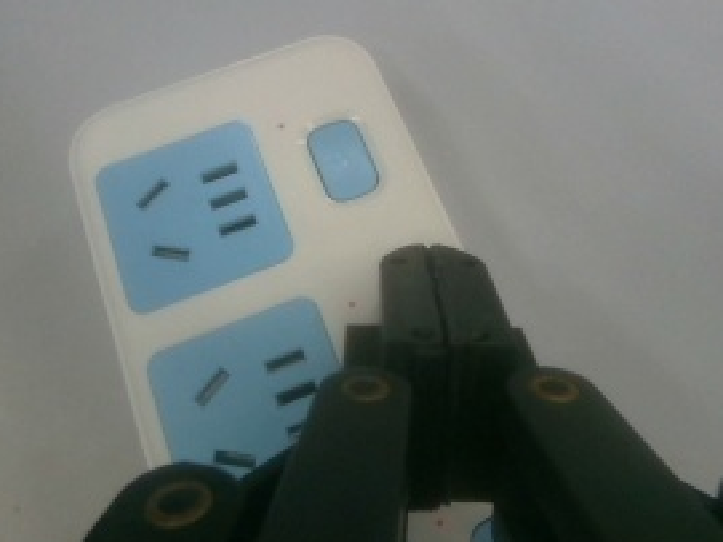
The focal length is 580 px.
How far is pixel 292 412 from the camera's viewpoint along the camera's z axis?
0.355ft

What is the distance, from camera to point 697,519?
0.167 feet

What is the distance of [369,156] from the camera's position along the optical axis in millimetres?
123

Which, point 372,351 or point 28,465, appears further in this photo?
point 28,465

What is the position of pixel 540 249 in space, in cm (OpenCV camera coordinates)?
(4.6, -0.5, 14.6)

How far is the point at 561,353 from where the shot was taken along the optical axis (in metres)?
0.14

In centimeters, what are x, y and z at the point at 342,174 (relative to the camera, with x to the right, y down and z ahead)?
(-0.4, -2.0, 12.2)

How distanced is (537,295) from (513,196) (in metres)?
0.03

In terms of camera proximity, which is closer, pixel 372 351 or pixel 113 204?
pixel 372 351

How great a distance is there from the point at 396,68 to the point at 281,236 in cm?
7.1

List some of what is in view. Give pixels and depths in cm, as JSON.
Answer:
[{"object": "blue switch", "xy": [342, 161], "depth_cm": 12.3}]

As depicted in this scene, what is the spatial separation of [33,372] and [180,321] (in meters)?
0.05

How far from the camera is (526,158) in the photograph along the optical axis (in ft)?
0.50

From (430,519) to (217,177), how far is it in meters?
0.08

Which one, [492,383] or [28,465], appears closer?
[492,383]

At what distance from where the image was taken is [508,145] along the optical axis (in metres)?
0.15

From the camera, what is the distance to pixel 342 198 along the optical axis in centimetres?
12.0

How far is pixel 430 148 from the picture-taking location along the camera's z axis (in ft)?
0.51
